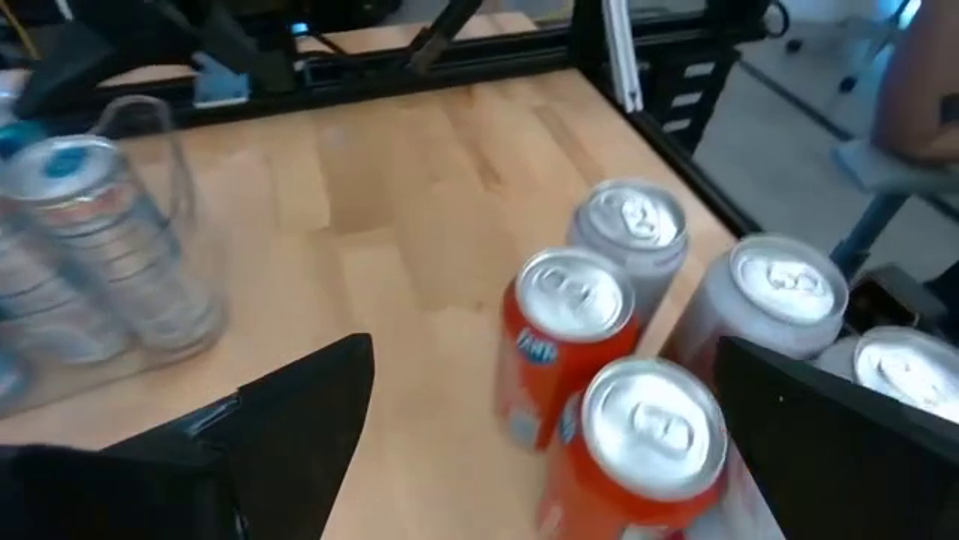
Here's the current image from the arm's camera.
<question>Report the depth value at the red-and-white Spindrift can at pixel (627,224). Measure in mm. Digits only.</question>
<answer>253</answer>
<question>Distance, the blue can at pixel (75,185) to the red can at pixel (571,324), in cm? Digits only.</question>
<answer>24.6</answer>
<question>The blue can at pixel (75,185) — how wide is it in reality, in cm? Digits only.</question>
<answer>5.1</answer>
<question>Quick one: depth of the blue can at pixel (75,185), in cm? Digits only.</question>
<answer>23.2</answer>
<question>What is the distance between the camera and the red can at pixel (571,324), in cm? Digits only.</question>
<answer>21.2</answer>
